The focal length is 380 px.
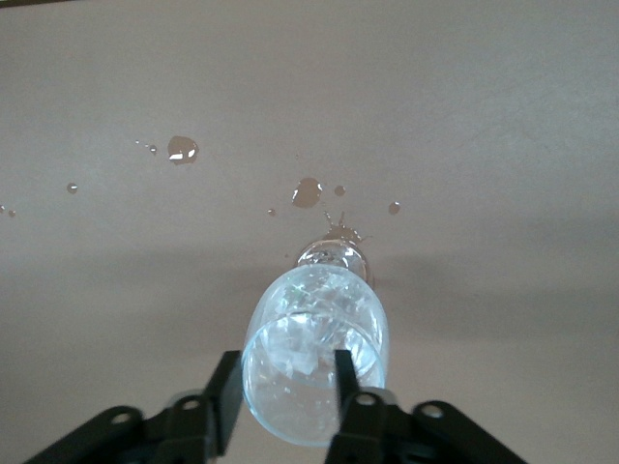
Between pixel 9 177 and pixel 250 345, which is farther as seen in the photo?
pixel 9 177

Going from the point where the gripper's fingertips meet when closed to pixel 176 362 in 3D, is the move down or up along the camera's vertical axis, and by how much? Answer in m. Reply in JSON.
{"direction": "down", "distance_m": 0.074}

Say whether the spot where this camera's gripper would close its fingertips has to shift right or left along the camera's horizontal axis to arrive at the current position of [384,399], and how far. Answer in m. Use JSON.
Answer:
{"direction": "right", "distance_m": 0.034}

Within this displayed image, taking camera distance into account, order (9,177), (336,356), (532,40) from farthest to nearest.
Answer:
(9,177)
(532,40)
(336,356)

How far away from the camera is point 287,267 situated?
36.2 centimetres

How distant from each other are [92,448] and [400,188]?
299 mm

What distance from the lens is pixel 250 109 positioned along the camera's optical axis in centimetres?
34.8

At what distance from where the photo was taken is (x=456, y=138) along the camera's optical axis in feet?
1.087

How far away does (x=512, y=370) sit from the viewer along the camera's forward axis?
1.153 feet

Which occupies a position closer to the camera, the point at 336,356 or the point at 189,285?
the point at 336,356

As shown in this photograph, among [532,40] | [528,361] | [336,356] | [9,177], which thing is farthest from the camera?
[9,177]

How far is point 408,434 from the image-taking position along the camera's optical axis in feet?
0.347

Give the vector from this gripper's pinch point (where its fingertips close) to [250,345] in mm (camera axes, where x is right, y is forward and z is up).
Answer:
(-16, 0, 11)

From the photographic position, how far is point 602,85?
31.3 cm

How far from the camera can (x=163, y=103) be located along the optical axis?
1.170 feet

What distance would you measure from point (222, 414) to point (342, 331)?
0.069 meters

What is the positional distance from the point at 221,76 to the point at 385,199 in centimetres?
19.1

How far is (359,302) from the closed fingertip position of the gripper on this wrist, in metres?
0.053

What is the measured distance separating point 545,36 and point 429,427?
0.348 m

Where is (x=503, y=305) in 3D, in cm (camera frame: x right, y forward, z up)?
(17.8, 34.5, -6.7)

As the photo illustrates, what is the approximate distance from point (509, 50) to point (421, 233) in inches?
6.82

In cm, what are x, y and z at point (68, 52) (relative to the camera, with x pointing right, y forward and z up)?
(-23.7, 36.1, 17.6)

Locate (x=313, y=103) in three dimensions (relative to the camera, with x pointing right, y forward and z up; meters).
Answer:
(0.002, 0.341, 0.118)

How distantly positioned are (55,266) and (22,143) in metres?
0.129

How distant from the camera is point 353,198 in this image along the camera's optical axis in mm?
348

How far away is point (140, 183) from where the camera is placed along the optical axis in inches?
14.51

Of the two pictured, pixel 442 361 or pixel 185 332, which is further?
pixel 185 332
